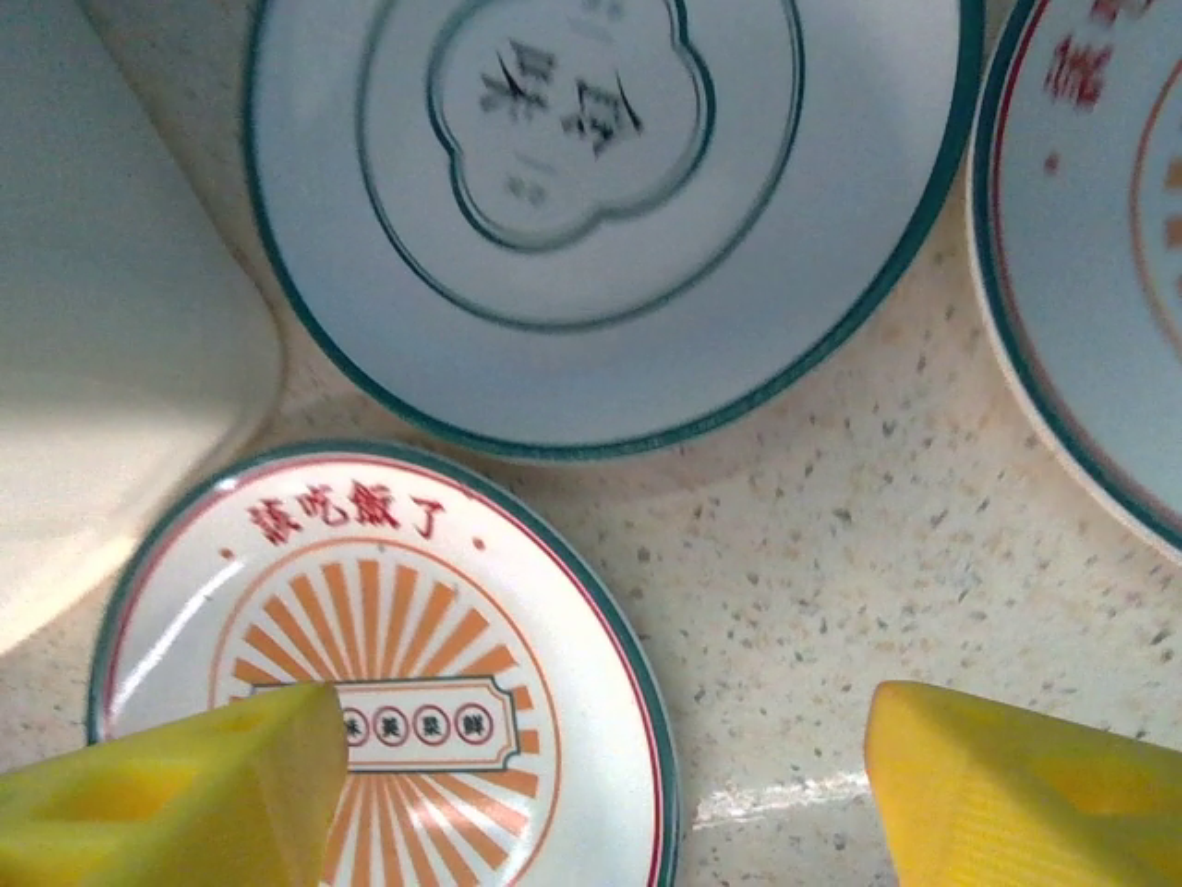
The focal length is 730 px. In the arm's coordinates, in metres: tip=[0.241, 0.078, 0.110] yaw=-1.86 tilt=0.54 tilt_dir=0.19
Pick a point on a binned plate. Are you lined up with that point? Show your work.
Binned plate: at (375, 571)
Spot straight below the gripper: (701, 593)
Error right in the image ≈ -0.090 m
Error up in the image ≈ 0.004 m
Image right, in the arm's axes = (cos(yaw), sin(yaw)) = (cos(-1.86), sin(-1.86)) = (-0.285, -0.958)
Image up, in the arm's axes = (-sin(yaw), cos(yaw)) = (0.958, -0.285)
Move = error right · image right + error up · image up = -0.090 · (-0.285, -0.958) + 0.004 · (0.958, -0.285) = (0.029, 0.085) m
Target = tip + move = (0.241, 0.078) + (0.029, 0.085) = (0.270, 0.163) m
Length of the move = √(0.029² + 0.085²) = 0.090 m
Lined up (within 0.02 m)? 0.090 ≥ 0.02, so no
